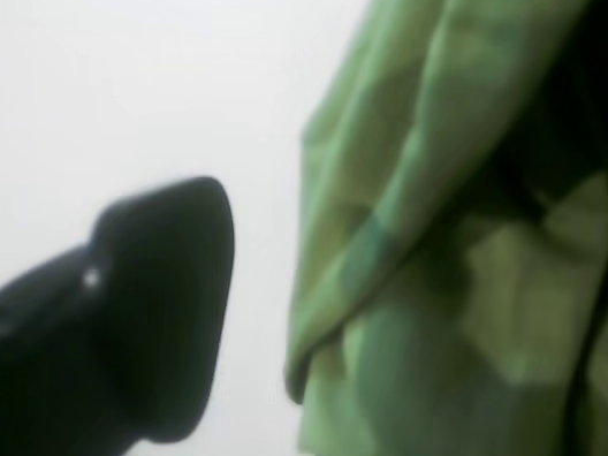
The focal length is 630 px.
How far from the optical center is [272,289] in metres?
0.222

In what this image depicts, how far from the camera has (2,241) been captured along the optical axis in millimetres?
344

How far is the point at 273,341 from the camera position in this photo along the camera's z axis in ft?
0.746

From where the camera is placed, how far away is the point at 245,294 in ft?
0.760

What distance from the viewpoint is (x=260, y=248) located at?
223 millimetres

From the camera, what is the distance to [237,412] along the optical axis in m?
0.249

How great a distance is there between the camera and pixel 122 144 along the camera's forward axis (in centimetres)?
26.4

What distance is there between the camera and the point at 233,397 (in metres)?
0.249

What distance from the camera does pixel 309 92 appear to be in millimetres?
198
